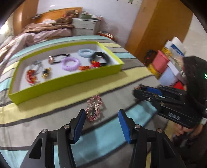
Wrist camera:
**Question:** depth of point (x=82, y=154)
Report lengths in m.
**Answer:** 0.085 meters.

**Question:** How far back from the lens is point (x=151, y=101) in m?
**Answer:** 0.124 meters.

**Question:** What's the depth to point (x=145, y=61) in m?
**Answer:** 0.875 meters.

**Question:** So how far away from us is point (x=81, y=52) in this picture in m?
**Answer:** 0.233 meters.

